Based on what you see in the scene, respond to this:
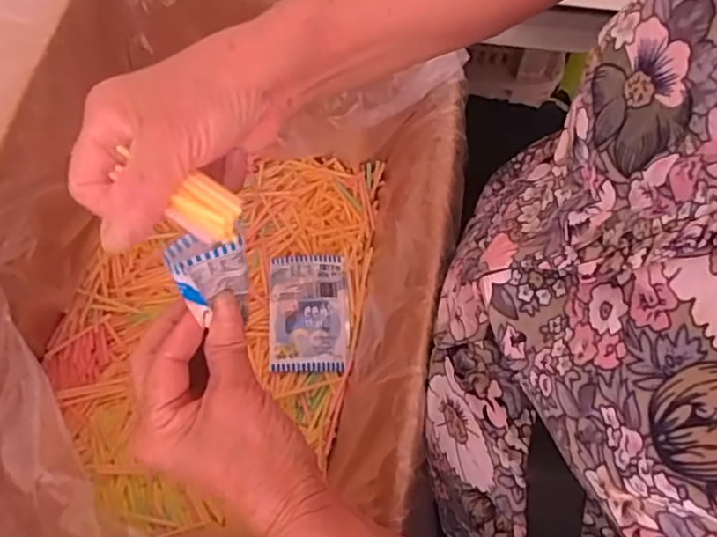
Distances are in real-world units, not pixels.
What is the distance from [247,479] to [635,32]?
0.255m

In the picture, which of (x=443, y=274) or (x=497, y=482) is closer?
(x=497, y=482)

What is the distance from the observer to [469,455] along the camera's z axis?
1.012 ft

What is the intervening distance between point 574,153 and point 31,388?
0.319m

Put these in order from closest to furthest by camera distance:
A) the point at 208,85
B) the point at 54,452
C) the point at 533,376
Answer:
1. the point at 533,376
2. the point at 208,85
3. the point at 54,452

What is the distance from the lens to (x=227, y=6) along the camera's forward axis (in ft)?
1.394

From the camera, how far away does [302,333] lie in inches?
20.37

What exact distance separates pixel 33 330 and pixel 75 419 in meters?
0.086

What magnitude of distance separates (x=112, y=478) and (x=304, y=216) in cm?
27.6

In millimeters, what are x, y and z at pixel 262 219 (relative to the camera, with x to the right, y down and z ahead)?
(-89, -46, 554)

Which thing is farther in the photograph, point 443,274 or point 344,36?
point 443,274

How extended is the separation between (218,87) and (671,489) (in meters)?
0.231

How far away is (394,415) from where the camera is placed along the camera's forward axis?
343 mm

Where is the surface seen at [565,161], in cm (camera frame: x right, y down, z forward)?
(9.8, -5.1, 28.1)

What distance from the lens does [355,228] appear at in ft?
1.836

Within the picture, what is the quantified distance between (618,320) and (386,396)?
0.583ft

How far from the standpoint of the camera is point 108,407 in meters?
0.497

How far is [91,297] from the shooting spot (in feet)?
1.714

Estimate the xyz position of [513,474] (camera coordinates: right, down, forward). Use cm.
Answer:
(7.4, 9.8, 28.2)

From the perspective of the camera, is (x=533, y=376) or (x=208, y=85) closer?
(x=533, y=376)

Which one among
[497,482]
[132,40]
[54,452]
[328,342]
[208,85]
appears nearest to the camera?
[208,85]

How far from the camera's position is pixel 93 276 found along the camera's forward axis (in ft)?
1.731

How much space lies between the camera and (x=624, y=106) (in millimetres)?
232
